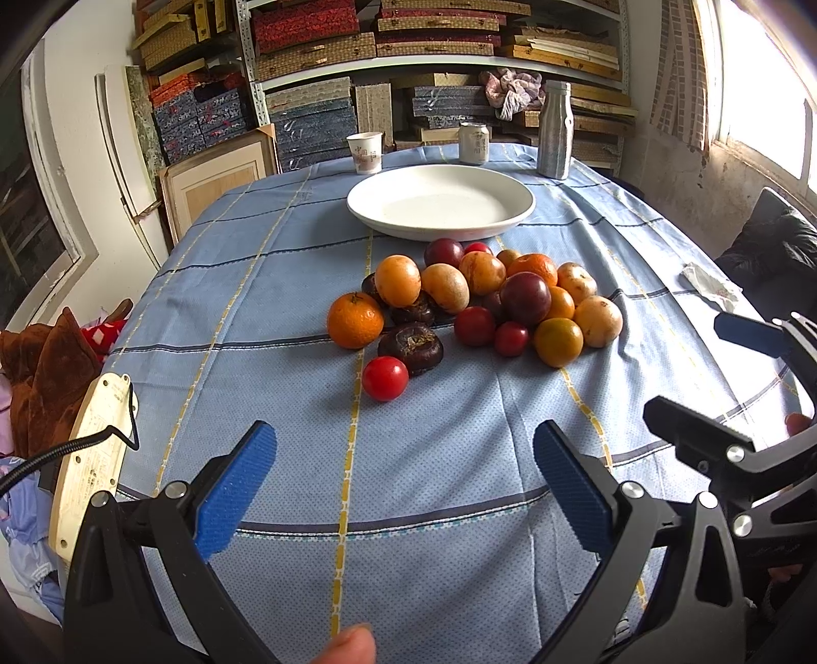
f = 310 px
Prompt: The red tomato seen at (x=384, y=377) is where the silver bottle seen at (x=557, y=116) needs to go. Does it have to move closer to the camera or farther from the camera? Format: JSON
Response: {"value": "closer"}

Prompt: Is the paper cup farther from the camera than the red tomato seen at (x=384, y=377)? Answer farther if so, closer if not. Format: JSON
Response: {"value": "farther"}

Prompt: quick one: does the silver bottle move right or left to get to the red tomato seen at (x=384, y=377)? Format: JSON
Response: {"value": "left"}

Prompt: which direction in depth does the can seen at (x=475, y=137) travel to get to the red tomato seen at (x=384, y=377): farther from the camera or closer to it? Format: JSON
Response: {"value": "closer"}

